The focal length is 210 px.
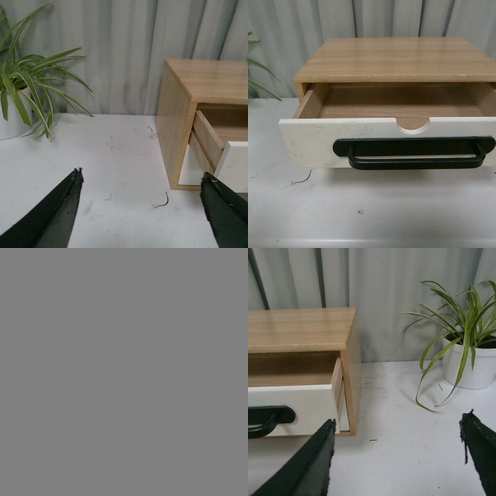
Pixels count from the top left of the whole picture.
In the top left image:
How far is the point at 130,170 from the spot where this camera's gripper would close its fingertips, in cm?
38.4

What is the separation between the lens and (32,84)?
0.465 meters

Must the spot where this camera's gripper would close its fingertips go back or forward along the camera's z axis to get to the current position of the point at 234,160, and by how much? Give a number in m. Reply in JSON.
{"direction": "forward", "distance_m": 0.142}

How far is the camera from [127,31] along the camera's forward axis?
0.560m

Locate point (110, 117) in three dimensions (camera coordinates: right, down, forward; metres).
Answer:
(-0.044, -0.022, 0.694)

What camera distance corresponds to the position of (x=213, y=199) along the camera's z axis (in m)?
0.087

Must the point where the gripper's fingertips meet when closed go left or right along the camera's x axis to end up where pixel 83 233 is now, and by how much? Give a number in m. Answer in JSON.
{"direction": "left", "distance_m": 0.074}

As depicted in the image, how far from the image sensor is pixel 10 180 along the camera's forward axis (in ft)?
1.423

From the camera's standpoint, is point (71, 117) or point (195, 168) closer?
point (195, 168)

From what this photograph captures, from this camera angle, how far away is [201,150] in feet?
1.037

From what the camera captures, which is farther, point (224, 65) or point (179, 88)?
point (224, 65)

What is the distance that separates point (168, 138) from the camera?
47.0 centimetres

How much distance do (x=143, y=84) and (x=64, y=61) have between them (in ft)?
0.813

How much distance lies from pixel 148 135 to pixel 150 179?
180 millimetres

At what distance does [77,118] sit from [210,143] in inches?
18.88

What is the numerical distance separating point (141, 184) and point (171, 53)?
1.207 ft

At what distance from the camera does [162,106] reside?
55.2 centimetres

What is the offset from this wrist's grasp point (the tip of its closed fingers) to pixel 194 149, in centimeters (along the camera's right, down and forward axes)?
(11.2, 1.9, 24.7)

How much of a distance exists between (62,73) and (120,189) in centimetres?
39.7

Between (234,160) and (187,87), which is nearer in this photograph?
(234,160)

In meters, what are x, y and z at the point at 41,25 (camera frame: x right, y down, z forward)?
(-0.229, -0.271, 0.563)

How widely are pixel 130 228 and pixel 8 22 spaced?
588 millimetres

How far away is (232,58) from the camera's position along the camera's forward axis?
1.917ft

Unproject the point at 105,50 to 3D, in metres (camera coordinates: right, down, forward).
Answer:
(-0.053, -0.212, 0.599)

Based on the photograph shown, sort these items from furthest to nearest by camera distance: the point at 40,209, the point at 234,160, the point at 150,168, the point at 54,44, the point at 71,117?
the point at 71,117 > the point at 54,44 > the point at 150,168 > the point at 234,160 > the point at 40,209

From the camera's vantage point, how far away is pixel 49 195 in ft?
0.255

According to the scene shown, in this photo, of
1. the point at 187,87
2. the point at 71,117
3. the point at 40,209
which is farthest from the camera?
the point at 71,117
